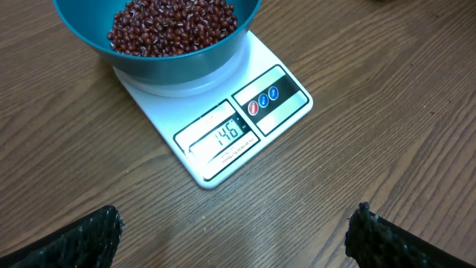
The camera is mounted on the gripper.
Along the gripper's forward direction, how far do the fingertips have left to the scale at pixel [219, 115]?
1. 3 inches 2. 6 inches
Answer: 2
Suppose you drive the end effector forward by 10 inches. Would you still come up short of the bowl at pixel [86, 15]?
1. No 2. Yes
Answer: 1
Lateral offset direction of the bowl relative to the TCP: left or right?
1. left 2. right
Answer: 1
In which lateral direction, left or right, does the scale sit relative to the gripper?
1. right 2. left
Answer: 2
